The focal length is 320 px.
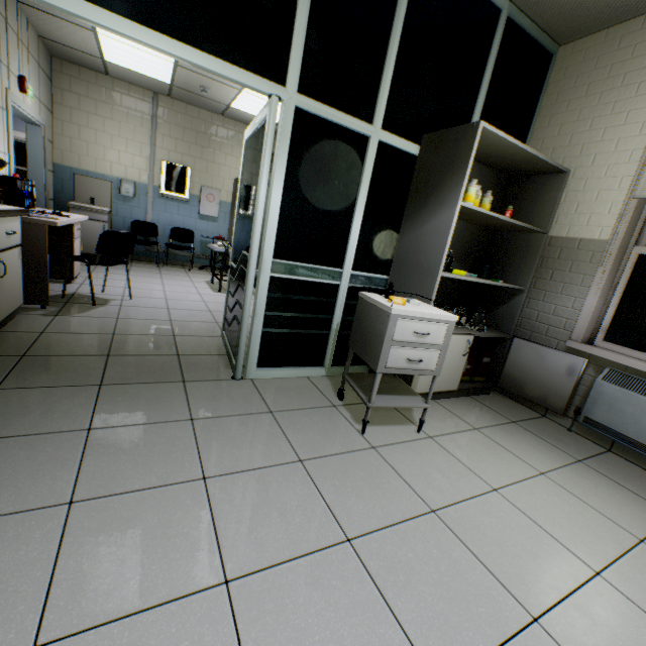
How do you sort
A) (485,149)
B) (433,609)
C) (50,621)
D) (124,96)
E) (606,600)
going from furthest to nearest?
1. (124,96)
2. (485,149)
3. (606,600)
4. (433,609)
5. (50,621)

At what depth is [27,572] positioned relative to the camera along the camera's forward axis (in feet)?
3.34

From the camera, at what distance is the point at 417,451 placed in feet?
6.75

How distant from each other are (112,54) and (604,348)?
7.44 meters

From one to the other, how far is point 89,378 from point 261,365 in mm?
1168

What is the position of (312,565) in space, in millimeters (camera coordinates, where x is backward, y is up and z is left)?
(-1211, -910, 40)

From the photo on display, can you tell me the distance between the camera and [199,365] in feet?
8.69

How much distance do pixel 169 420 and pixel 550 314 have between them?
3267 mm

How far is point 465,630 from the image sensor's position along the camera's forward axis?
1.10 m

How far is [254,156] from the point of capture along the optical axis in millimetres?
2514

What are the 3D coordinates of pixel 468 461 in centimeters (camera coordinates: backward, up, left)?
(-206, -88, -93)

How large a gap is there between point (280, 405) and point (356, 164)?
75.0 inches

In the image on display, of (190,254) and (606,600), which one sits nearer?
(606,600)

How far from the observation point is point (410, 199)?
270 cm

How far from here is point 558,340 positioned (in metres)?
2.92

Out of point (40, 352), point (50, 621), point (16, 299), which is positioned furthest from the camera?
point (16, 299)

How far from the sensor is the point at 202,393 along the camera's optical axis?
7.38 feet

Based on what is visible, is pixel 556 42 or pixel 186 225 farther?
pixel 186 225

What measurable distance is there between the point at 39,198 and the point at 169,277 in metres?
2.40

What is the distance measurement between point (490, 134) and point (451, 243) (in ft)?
3.24

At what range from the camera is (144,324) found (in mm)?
3332

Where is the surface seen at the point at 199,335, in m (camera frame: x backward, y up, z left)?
(-3.32, -0.13, 1.27)
